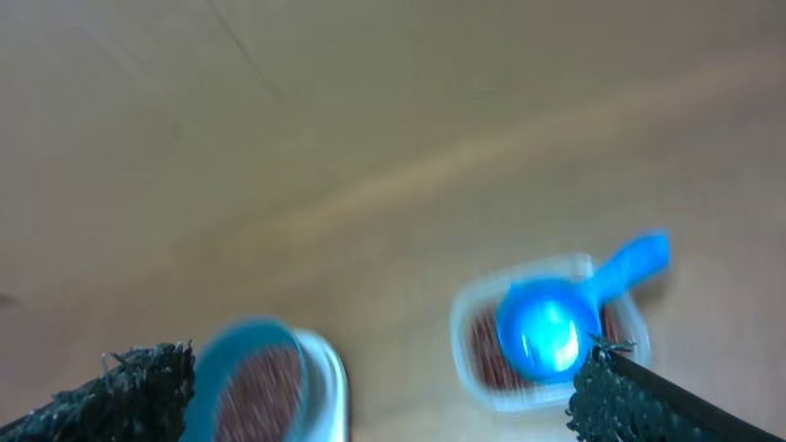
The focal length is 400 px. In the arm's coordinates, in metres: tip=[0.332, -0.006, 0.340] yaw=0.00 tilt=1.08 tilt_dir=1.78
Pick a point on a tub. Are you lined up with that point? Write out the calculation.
Tub: at (468, 352)
Spot straight below the gripper: below the image
Gap right in the image: about -0.038 m
Gap up in the image: about 0.090 m
Image right, in the arm's axes = (cos(yaw), sin(yaw)) = (cos(0.00), sin(0.00)) = (1.000, 0.000)
Image up, in the arm's axes = (-sin(yaw), cos(yaw)) = (0.000, 1.000)
Move = gap right * image right + gap up * image up = -0.038 * (1.000, 0.000) + 0.090 * (0.000, 1.000) = (-0.038, 0.090) m
Goal = tip + move = (0.332, -0.006) + (-0.038, 0.090) = (0.294, 0.084) m
Length of the move = sqrt((-0.038)^2 + 0.090^2) = 0.098 m
Lined up (within 0.02 m)? 0.098 >= 0.02, so no
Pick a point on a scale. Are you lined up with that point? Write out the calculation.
Scale: at (328, 381)
Spot straight below the gripper: below the image
Gap right in the image: about -0.201 m
Gap up in the image: about 0.080 m
Image right, in the arm's axes = (cos(yaw), sin(yaw)) = (cos(0.00), sin(0.00)) = (1.000, 0.000)
Image up, in the arm's axes = (-sin(yaw), cos(yaw)) = (0.000, 1.000)
Move = gap right * image right + gap up * image up = -0.201 * (1.000, 0.000) + 0.080 * (0.000, 1.000) = (-0.201, 0.080) m
Goal = tip + move = (0.332, -0.006) + (-0.201, 0.080) = (0.131, 0.074) m
Length of the move = sqrt((-0.201)^2 + 0.080^2) = 0.216 m
Lined up (within 0.02 m)? 0.216 >= 0.02, so no
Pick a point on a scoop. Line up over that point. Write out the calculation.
Scoop: at (554, 325)
Spot straight below the gripper: below the image
Gap right in the image: about 0.046 m
Gap up in the image: about 0.112 m
Image right, in the arm's axes = (cos(yaw), sin(yaw)) = (cos(0.00), sin(0.00)) = (1.000, 0.000)
Image up, in the arm's axes = (-sin(yaw), cos(yaw)) = (0.000, 1.000)
Move = gap right * image right + gap up * image up = 0.046 * (1.000, 0.000) + 0.112 * (0.000, 1.000) = (0.046, 0.112) m
Goal = tip + move = (0.332, -0.006) + (0.046, 0.112) = (0.378, 0.106) m
Length of the move = sqrt(0.046^2 + 0.112^2) = 0.121 m
Lined up before the move (within 0.02 m)? 0.121 >= 0.02, so no
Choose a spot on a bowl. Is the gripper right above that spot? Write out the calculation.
Bowl: at (252, 381)
Spot straight below the gripper: below the image
Gap right in the image: about -0.297 m
Gap up in the image: about 0.084 m
Image right, in the arm's axes = (cos(yaw), sin(yaw)) = (cos(0.00), sin(0.00)) = (1.000, 0.000)
Image up, in the arm's axes = (-sin(yaw), cos(yaw)) = (0.000, 1.000)
Move = gap right * image right + gap up * image up = -0.297 * (1.000, 0.000) + 0.084 * (0.000, 1.000) = (-0.297, 0.084) m
Goal = tip + move = (0.332, -0.006) + (-0.297, 0.084) = (0.035, 0.078) m
Length of the move = sqrt((-0.297)^2 + 0.084^2) = 0.309 m
Lined up (within 0.02 m)? 0.309 >= 0.02, so no
